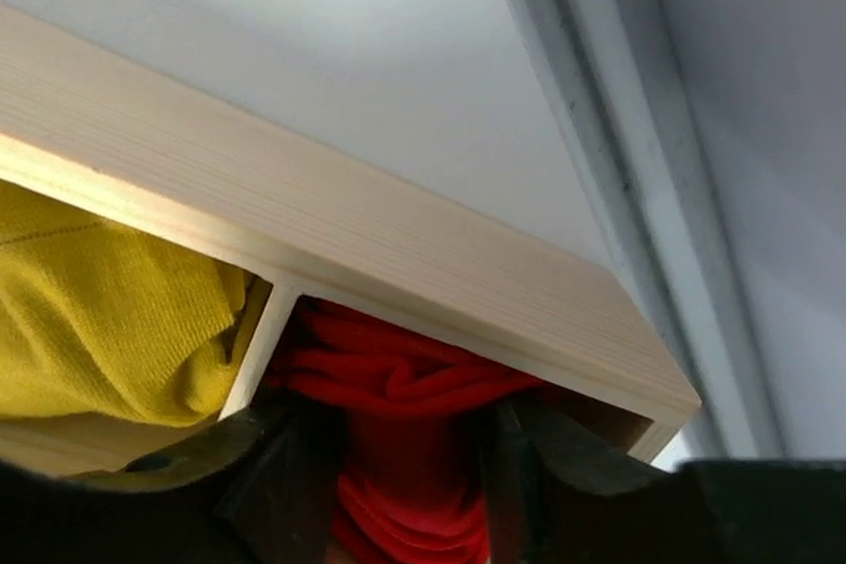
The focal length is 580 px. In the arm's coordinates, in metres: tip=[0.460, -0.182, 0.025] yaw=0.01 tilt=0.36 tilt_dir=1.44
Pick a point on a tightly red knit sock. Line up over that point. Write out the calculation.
Tightly red knit sock: at (411, 505)
Spot straight below the gripper: (411, 360)
Error right in the picture ≈ -0.001 m
Error up in the picture ≈ -0.010 m
Picture right, in the arm's axes = (cos(yaw), sin(yaw)) = (cos(0.01), sin(0.01)) = (1.000, 0.010)
Picture up, in the arm's axes = (-sin(yaw), cos(yaw)) = (-0.010, 1.000)
Move = error right * picture right + error up * picture up = -0.001 * (1.000, 0.010) + (-0.010) * (-0.010, 1.000) = (-0.001, -0.010) m
Goal = tip + move = (0.460, -0.182) + (-0.001, -0.010) = (0.459, -0.192) m
Length of the move = sqrt((-0.001)^2 + (-0.010)^2) = 0.010 m
Lined up already (within 0.02 m)? 0.010 < 0.02, so yes
